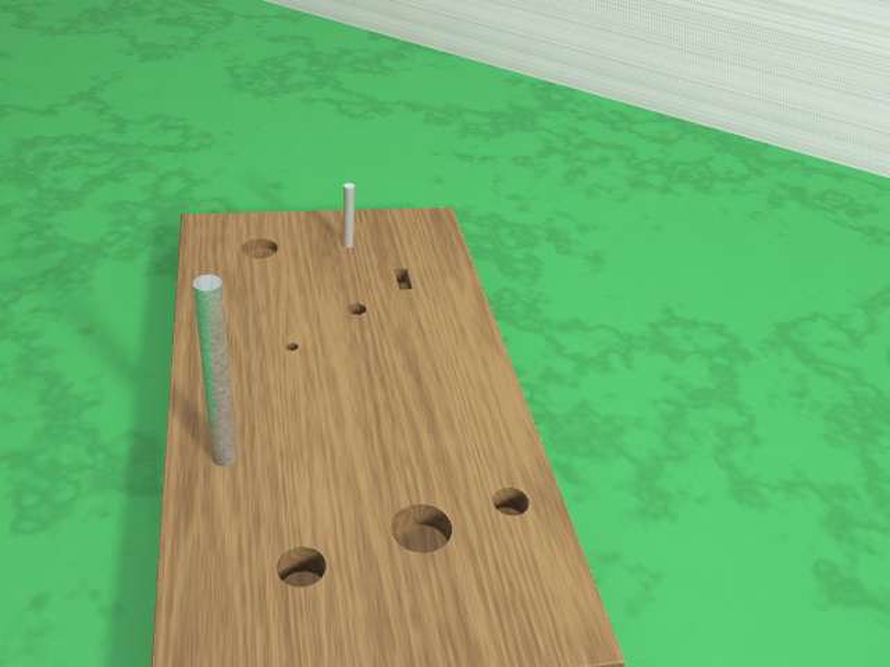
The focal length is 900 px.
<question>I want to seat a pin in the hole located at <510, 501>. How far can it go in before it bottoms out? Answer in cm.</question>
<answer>About 0.9 cm</answer>
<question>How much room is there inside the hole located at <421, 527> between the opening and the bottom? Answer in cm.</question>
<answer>About 0.9 cm</answer>
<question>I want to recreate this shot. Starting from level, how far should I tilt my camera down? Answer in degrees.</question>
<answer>About 38 degrees</answer>
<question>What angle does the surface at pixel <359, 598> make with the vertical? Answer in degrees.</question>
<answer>About 90 degrees</answer>
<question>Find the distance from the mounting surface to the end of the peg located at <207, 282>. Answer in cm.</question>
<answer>About 6.1 cm</answer>
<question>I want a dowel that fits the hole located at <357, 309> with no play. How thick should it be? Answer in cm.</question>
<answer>About 0.7 cm</answer>
